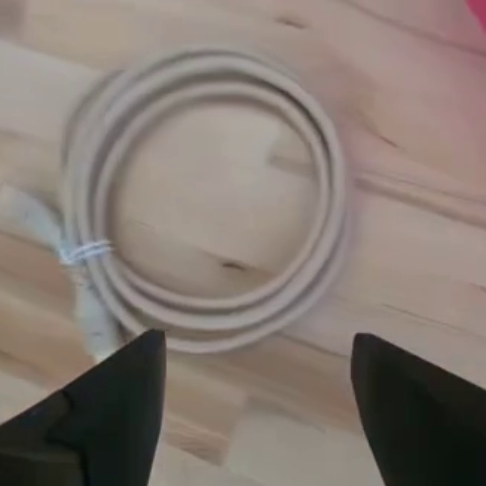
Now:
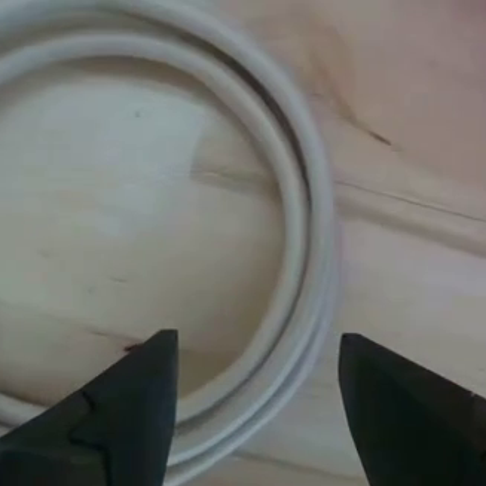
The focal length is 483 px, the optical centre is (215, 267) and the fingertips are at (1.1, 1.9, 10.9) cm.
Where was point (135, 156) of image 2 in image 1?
[236, 151]
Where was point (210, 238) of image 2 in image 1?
[274, 201]
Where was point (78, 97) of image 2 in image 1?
[207, 116]
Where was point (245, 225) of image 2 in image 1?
[295, 194]
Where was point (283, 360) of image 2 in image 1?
[307, 274]
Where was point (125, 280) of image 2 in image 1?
[223, 224]
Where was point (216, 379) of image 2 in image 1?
[264, 285]
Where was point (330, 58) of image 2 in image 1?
[361, 93]
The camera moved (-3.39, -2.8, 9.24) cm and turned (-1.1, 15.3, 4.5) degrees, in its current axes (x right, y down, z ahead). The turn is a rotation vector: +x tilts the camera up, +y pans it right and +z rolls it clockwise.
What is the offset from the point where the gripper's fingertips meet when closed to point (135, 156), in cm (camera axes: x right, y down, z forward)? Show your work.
Match in image 1: (236, 151)
Lens distortion: small
With the camera's turn undone = (236, 151) rotated by (1.1, -15.3, -4.5) degrees = (95, 142)
Shift in x = 95 - 135 = -40 px
Pixels from centre = 95 - 215 = -120 px
Depth = (focal length * move right - pixels from centre * move ahead) / shift = (483 * (-3.39) - (-120) * 9.24) / (-40) = (-1637.37 - (-1108.8)) / (-40) = -528.57 / (-40) = 13.2 cm
Right of the camera = (x - centre x) * depth / focal length = (135 - 215) * 13.2 / 483 = -2.2 cm
Down from the camera = (y - centre y) * depth / focal length = (156 - 267) * 13.2 / 483 = -3.0 cm
Offset = (right, down, depth) - fingertips = (-2.2, -3.0, 13.2) - (1.1, 1.9, 10.9) = (-3.3, -4.9, 2.3) cm
Between the fingers? no
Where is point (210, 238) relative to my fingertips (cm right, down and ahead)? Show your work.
Match in image 1: (274, 201)
Lens distortion: small
With the camera's turn undone = (274, 201) rotated by (1.1, -15.3, -4.5) degrees = (139, 192)
Shift in x = 139 - 210 = -71 px
Pixels from centre = 139 - 215 = -76 px
Depth = (focal length * move right - pixels from centre * move ahead) / shift = (483 * (-3.39) - (-76) * 9.24) / (-71) = (-1637.37 - (-702.24)) / (-71) = -935.13 / (-71) = 13.2 cm
Right of the camera = (x - centre x) * depth / focal length = (210 - 215) * 13.2 / 483 = -0.1 cm
Down from the camera = (y - centre y) * depth / focal length = (238 - 267) * 13.2 / 483 = -0.8 cm
Offset = (right, down, depth) - fingertips = (-0.1, -0.8, 13.2) - (1.1, 1.9, 10.9) = (-1.2, -2.7, 2.3) cm
Between the fingers? no
